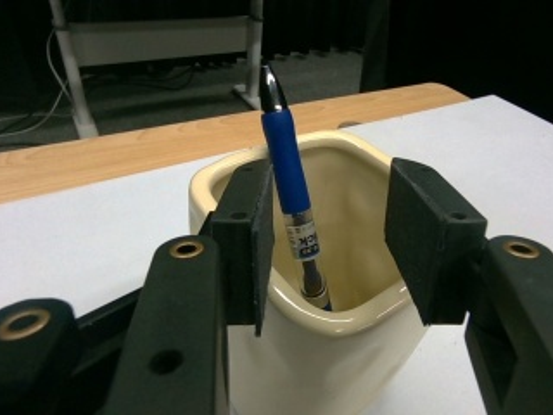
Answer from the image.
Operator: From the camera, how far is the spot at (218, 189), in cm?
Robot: 13.4 centimetres
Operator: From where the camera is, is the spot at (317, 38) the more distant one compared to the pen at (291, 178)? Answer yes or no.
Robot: yes
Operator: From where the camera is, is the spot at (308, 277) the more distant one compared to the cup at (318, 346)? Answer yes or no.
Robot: yes
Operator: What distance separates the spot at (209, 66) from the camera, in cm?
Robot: 219.2 centimetres
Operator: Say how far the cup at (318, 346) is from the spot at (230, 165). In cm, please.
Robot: 6.8 centimetres
